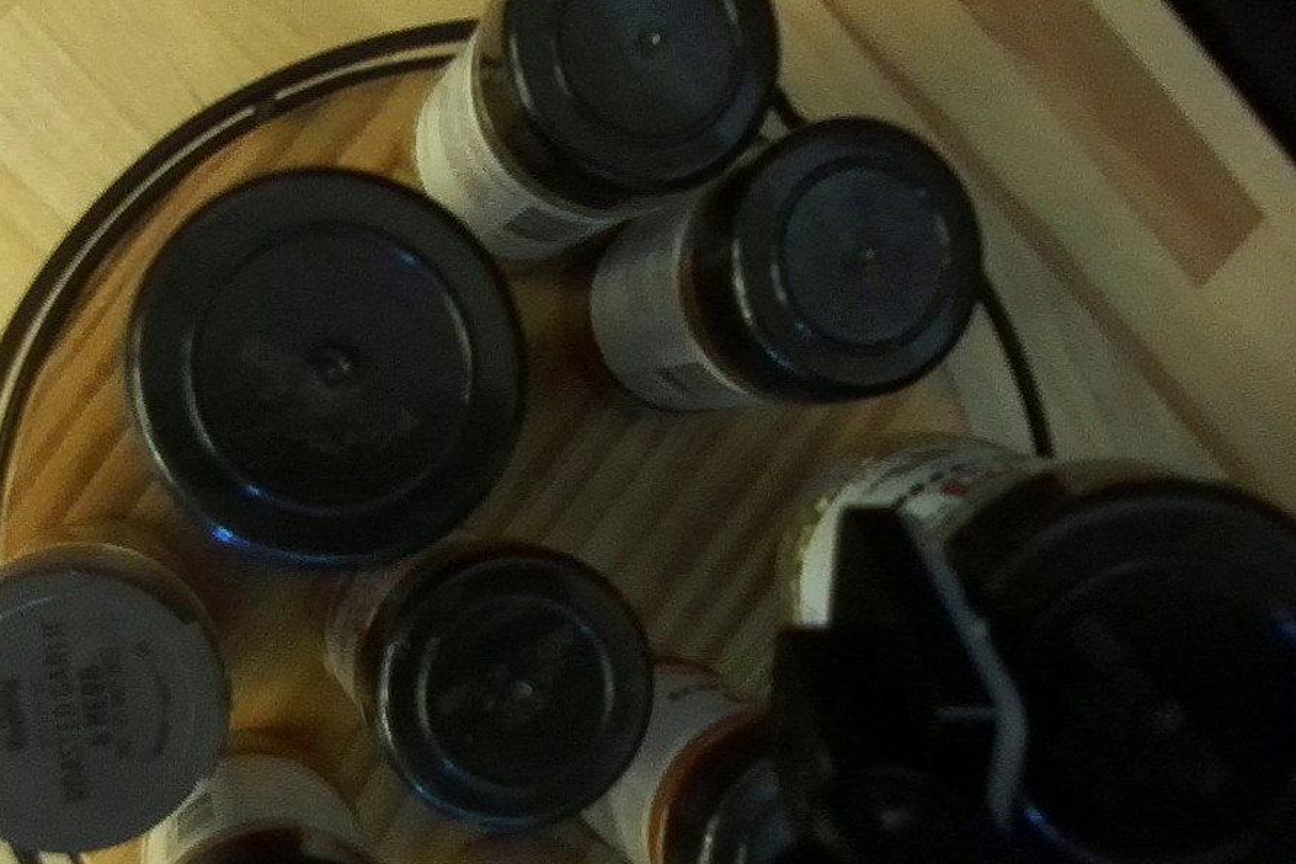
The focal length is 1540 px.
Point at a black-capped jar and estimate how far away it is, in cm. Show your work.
Position in the image: (73, 698)
Opposite edges: (8, 561), (129, 840)
Span in pixels = sqrt((129 - 8)**2 + (840 - 561)**2) = 304 px
True span ~ 4.2 cm
Depth = focal length * true span / span in pixels = 1540 * 4.2 / 304 = 21.3 cm
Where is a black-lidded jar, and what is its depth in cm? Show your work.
Position in the image: (325, 344)
Opposite edges: (324, 169), (324, 568)
Span in pixels = 568 - 169 = 399 px
True span ~ 5.2 cm
Depth = focal length * true span / span in pixels = 1540 * 5.2 / 399 = 20.1 cm
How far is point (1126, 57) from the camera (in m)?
0.396
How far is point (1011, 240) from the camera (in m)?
0.393
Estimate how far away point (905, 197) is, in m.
0.242
